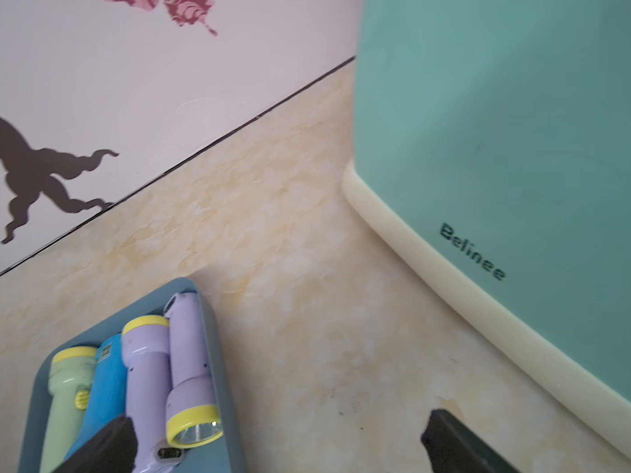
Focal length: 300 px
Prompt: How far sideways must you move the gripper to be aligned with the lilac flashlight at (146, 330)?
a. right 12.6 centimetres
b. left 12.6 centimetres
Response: b.

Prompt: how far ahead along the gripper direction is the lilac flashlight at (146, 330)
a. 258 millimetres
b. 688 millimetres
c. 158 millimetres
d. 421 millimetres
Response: c.

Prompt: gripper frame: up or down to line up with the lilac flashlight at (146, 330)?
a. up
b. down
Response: b.

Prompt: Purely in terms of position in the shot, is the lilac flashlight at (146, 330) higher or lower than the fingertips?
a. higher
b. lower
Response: a.

